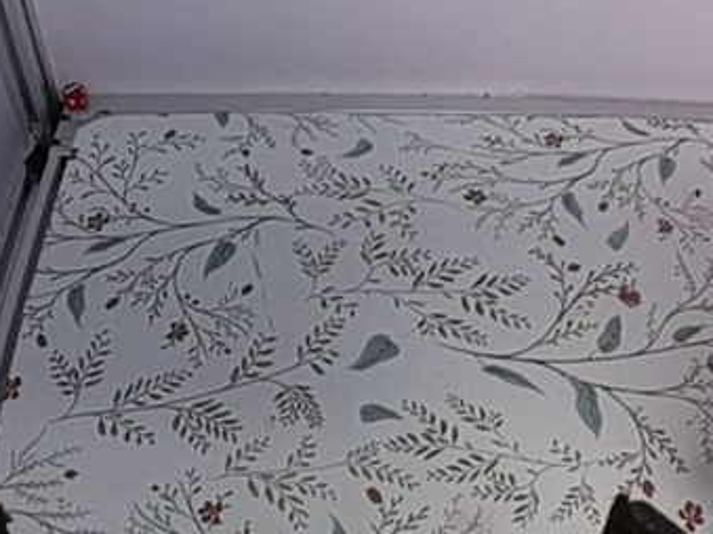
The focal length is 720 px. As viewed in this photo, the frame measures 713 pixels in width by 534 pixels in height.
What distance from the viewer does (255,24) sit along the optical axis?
515mm

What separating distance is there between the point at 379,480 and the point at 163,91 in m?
0.360

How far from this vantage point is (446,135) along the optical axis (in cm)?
52.9

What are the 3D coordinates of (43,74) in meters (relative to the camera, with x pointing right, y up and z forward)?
(-0.254, 0.153, 0.528)

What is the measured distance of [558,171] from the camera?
51.3 centimetres

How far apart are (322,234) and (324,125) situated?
0.344 feet

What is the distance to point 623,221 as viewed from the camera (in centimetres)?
48.8

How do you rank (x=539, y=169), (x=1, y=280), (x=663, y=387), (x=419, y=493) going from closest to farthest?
(x=419, y=493)
(x=663, y=387)
(x=1, y=280)
(x=539, y=169)

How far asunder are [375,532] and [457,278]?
0.171 metres

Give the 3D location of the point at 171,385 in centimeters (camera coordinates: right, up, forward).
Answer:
(-10.4, -6.9, 39.6)

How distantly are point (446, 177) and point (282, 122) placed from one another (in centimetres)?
13.0

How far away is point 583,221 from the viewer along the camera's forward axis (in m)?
0.486

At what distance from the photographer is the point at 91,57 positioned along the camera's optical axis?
0.529 m

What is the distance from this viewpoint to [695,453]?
1.264ft

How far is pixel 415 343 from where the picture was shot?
0.422 meters

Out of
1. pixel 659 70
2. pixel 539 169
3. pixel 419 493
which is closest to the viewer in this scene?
pixel 419 493

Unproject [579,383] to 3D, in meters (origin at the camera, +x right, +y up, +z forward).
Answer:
(0.132, -0.071, 0.411)

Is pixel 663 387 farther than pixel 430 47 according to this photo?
No

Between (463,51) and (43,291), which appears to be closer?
(43,291)

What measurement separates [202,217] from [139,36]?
16.5 centimetres

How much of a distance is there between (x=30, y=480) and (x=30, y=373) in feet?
0.223

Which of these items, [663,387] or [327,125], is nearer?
[663,387]

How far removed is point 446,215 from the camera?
482 mm
